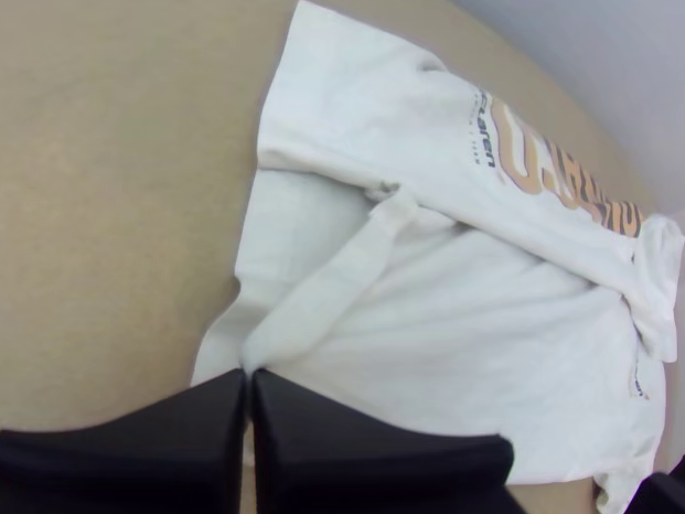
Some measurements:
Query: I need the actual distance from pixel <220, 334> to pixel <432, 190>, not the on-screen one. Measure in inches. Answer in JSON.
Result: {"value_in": 5.5}
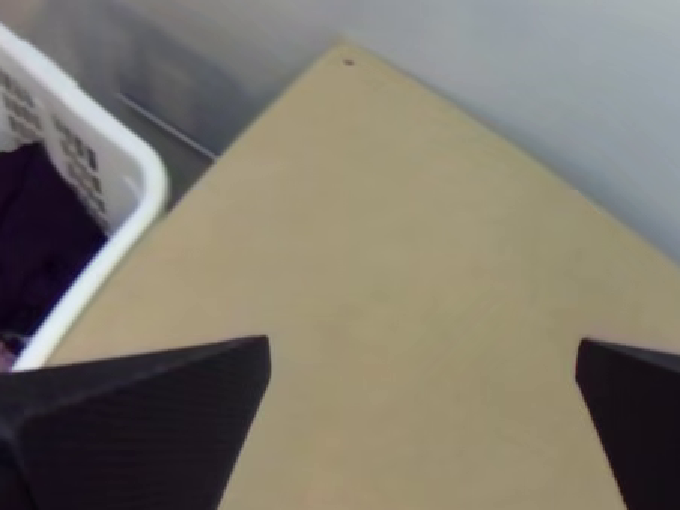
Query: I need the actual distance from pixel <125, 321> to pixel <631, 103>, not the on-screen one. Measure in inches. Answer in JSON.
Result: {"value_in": 17.7}
